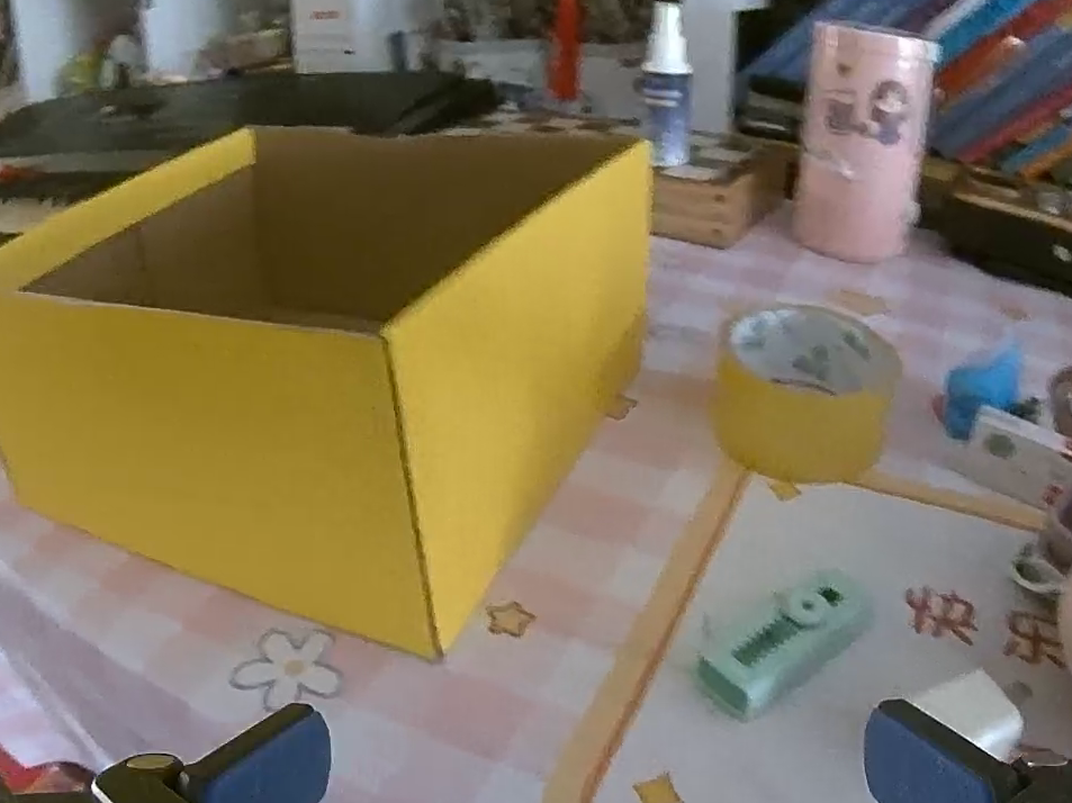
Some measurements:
Query: How wide is the mint-green stapler-like gadget, so I know how far to open the claw (cm)? Roughly is fine.
Result: Approximately 3 cm.
Query: How far off is the small white block seen at x=974, y=705 from the open yellow box seen at x=327, y=362 (cm)? Roughly is fine.
Result: 20 cm or so.
Query: closer to camera: the mint-green stapler-like gadget or the small white block?
Result: The small white block is nearer the lens.
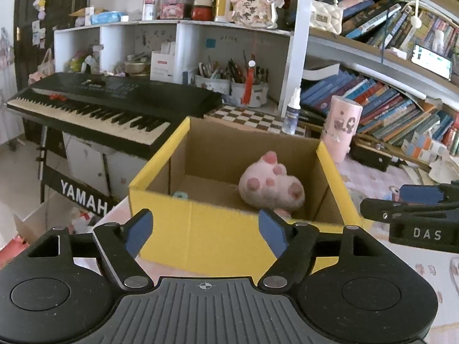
Query: How wide is the pink plush paw toy, so I know how far to open the claw (cm)? Roughly is fine.
Result: Approximately 10 cm.
Query: How far off is the pink plush paw toy seen at x=272, y=187 from the yellow cardboard box seen at x=205, y=235 (cm)? Roughly is fine.
Result: 16 cm or so.
Query: closer to camera: the black keyboard or the pink plush paw toy?
Result: The pink plush paw toy is nearer the lens.
